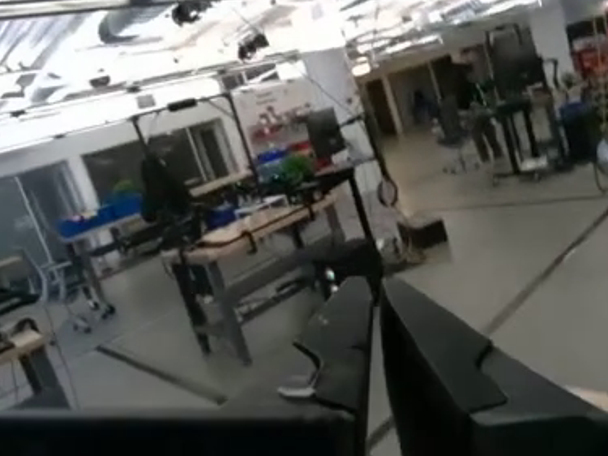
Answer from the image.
1. How much is the distance from the spot at pixel (462, 312) to the spot at pixel (399, 117) in cm? Leave out the unit.
278
2. What's the range from the camera to the spot at pixel (425, 51) in cm? Leave out the unit.
533
3. If I'm looking through this camera, how far away is the spot at pixel (399, 117) in cm? Leave out the unit.
545
4. Not the pixel distance, the real one: how far is the spot at pixel (425, 51) from the spot at pixel (490, 93) in cm? Leave out the unit.
82
5. what is distance between the spot at pixel (365, 265) and the spot at pixel (571, 365)
(in cm) Leave out the unit.
166
6. i need the depth for the spot at pixel (428, 25)
(in cm) Leave out the unit.
528
7. What's the z-distance of the spot at pixel (571, 365) from the camera in cm? Leave out the unit.
241
8. Find out if the spot at pixel (462, 312) is farther than 200 cm from the camera
yes
